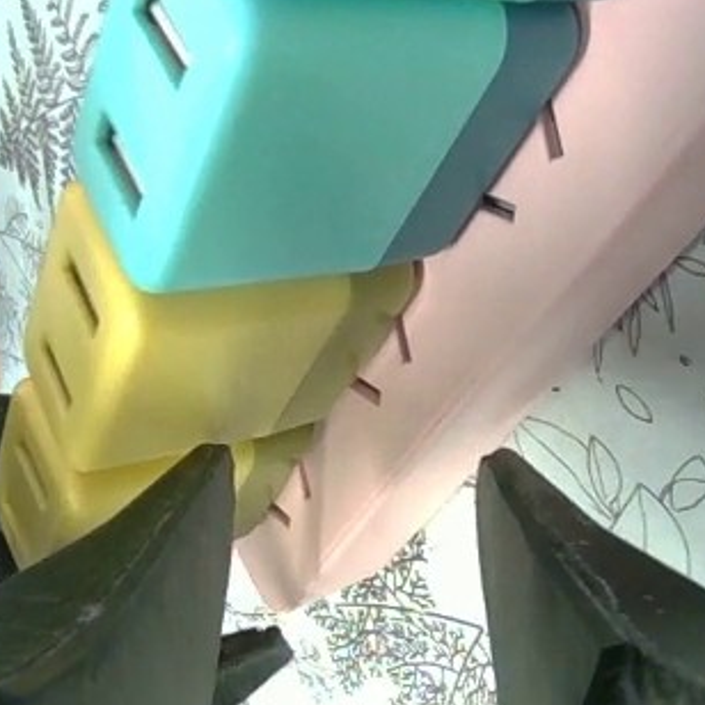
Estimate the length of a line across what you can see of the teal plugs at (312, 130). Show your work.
True size ≈ 4.8 cm
Endpoints: (94, 59), (485, 188)
Apparent size = √((485 - 94)² + (188 - 59)²) = 412 px
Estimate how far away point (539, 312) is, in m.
0.13
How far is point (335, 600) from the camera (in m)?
0.23
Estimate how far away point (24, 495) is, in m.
0.16
